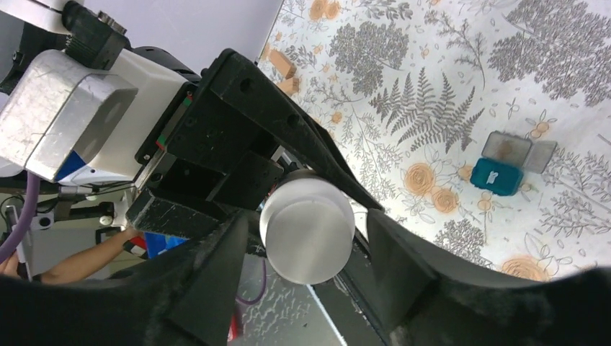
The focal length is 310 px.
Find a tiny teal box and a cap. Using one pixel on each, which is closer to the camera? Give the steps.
Tiny teal box: at (496, 175), depth ≈ 29.9 cm
Cap: at (308, 232), depth ≈ 13.7 cm
Depths: 13.7 < 29.9
Closer: cap
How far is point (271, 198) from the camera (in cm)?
15.7
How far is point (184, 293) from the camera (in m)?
0.071
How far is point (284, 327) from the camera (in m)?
0.552
